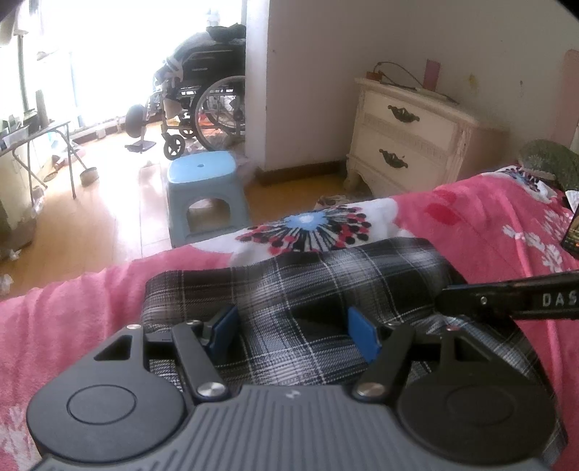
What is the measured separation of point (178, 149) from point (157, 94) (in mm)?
393

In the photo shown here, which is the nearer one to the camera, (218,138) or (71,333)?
(71,333)

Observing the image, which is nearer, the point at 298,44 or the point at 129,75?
the point at 298,44

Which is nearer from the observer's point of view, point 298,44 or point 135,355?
point 135,355

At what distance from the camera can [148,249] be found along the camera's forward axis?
93.8 cm

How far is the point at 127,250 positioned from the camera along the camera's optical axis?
923mm

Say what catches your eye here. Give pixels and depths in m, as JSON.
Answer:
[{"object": "plaid garment", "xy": [326, 290], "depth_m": 0.154}]

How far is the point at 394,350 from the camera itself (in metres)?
0.074

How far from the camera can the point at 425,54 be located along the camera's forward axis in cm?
92.4

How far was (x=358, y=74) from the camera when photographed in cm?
102.6

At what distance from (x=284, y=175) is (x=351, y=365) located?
47.82 inches

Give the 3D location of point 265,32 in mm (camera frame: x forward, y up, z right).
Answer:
(814, 849, -107)

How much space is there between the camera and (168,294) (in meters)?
0.142

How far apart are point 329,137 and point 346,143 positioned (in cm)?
11.4

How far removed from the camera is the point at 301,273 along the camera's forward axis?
162mm

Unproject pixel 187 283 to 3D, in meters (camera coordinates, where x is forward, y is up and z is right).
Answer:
(0.148, -0.021, -0.061)

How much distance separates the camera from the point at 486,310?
0.127 metres

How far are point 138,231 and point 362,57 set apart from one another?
1252 mm
